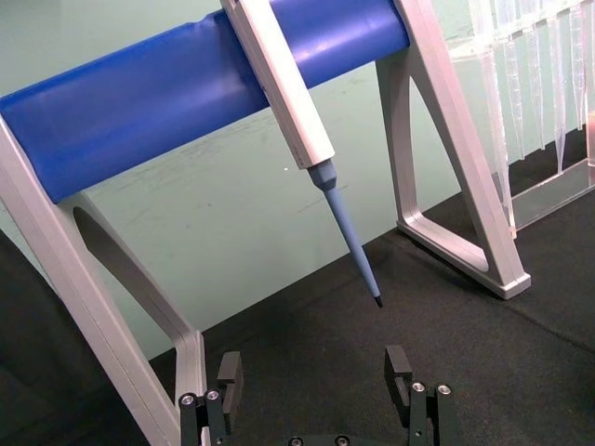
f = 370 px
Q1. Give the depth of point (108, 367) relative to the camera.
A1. About 23.6 cm from the camera.

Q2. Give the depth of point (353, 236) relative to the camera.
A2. About 24.8 cm from the camera.

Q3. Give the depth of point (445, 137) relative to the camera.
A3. About 27.2 cm from the camera.

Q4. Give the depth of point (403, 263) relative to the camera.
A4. About 38.4 cm from the camera.

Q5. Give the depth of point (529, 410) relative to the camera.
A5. About 21.9 cm from the camera.

